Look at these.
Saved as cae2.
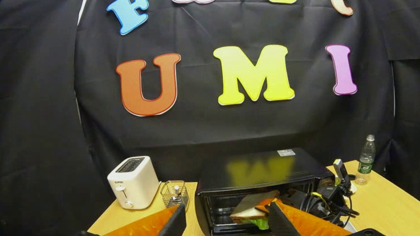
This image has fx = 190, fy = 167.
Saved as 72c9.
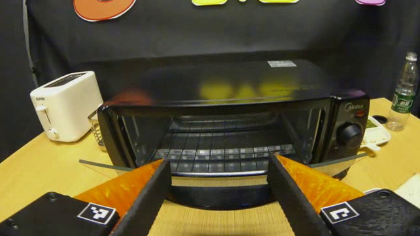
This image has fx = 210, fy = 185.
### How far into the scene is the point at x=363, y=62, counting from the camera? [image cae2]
0.669 m.

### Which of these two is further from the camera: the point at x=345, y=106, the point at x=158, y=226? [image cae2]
The point at x=345, y=106.

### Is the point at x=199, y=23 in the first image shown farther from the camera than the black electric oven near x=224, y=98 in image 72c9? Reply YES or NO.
YES.

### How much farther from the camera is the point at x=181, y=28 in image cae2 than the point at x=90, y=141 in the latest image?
0.273 m.

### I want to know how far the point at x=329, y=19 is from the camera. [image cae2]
0.671 m.

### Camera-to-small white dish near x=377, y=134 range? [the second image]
0.355 m.

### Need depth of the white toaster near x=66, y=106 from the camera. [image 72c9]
0.409 m.

